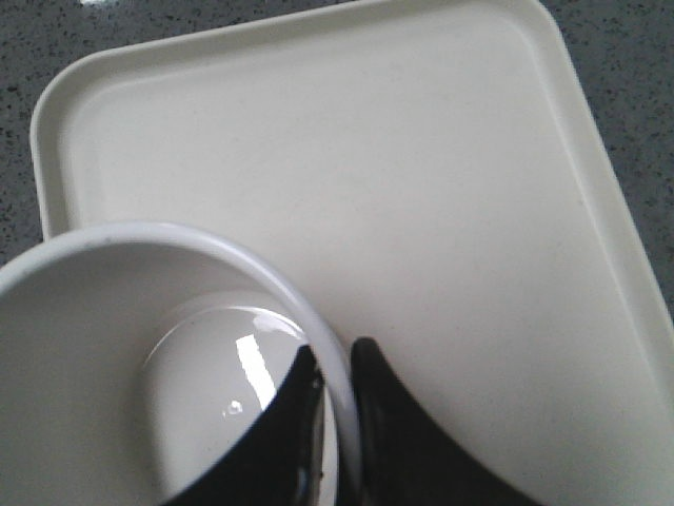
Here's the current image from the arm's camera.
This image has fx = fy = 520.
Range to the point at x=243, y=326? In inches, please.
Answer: Its depth is about 7.9 inches.
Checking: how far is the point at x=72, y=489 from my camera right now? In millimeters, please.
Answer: It's roughly 143 millimeters from the lens.
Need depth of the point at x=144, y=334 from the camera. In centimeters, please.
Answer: I'd estimate 18.0 centimeters.
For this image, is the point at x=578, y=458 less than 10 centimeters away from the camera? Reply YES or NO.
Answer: NO
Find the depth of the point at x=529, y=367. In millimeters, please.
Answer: About 204 millimeters from the camera.
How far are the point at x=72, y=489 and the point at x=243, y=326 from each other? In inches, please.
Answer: Roughly 3.0 inches in a straight line.
